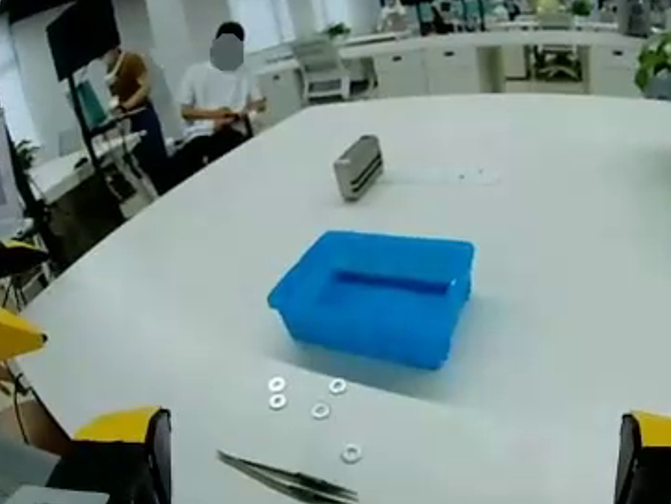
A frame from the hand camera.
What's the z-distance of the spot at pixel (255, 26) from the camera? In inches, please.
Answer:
170.2 in
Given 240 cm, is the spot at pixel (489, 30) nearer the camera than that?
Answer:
no
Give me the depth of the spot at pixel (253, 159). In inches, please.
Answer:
36.7 in
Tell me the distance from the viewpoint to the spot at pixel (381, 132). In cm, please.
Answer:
87.5 cm
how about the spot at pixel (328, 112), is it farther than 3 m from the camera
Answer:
no
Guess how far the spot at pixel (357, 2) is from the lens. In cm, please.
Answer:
517.2 cm
